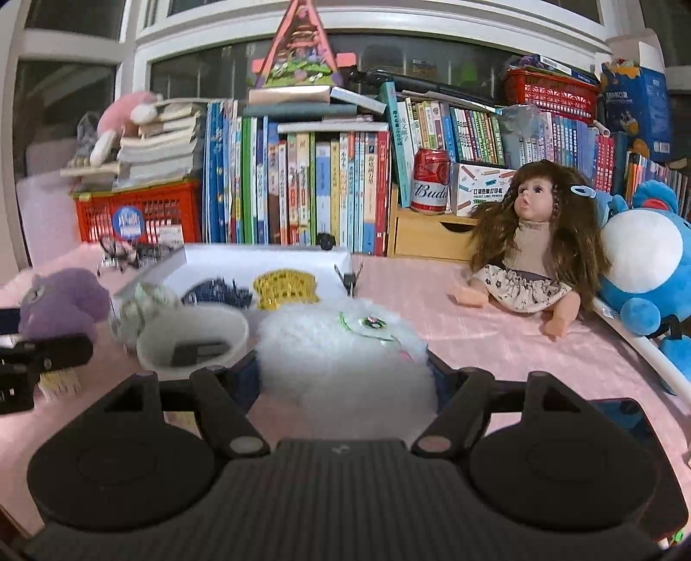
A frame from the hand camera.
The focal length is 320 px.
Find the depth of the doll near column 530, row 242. 39.9 centimeters
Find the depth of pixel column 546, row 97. 48.2 centimeters
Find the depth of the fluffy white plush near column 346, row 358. 11.2 centimeters
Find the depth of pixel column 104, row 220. 59.8 centimeters
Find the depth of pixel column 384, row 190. 55.1 centimeters
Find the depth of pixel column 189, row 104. 52.4 centimeters
